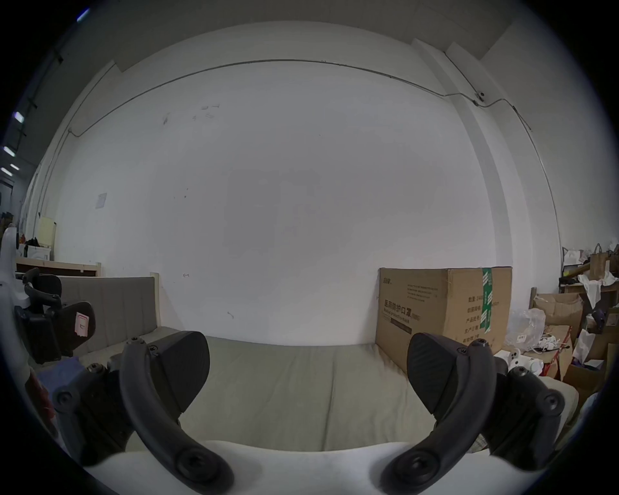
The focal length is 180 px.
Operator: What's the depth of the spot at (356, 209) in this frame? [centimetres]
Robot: approximately 112.9 cm
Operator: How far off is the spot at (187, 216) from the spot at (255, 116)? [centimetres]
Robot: approximately 93.7 cm
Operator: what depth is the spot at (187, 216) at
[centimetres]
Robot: approximately 107.0 cm
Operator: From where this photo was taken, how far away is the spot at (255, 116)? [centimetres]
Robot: approximately 118.1 cm
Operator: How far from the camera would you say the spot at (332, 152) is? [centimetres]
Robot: approximately 116.5 cm
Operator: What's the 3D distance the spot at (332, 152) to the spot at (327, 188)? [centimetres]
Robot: approximately 28.7 cm
